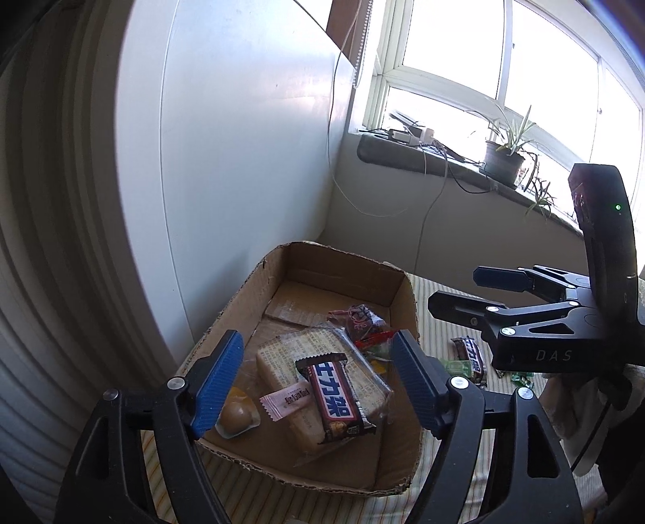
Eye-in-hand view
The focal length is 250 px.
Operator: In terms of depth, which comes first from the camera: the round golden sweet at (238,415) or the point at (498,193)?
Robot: round golden sweet at (238,415)
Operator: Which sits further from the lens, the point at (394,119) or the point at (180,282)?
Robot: point at (394,119)
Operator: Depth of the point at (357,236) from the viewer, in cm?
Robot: 77.0
